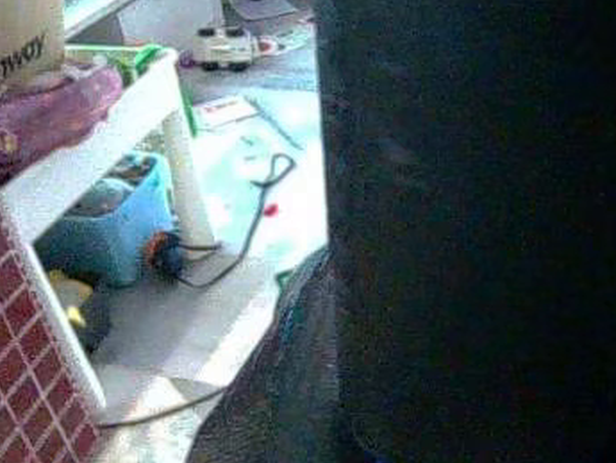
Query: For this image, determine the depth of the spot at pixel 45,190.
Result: Around 98.0 centimeters
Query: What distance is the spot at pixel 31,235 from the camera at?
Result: Around 96.5 centimeters
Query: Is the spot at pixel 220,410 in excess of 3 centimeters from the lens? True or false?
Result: True
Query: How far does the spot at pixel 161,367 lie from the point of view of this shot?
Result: Around 117.8 centimeters
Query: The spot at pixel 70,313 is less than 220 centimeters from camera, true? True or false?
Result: True
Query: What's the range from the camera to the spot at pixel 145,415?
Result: Around 110.6 centimeters
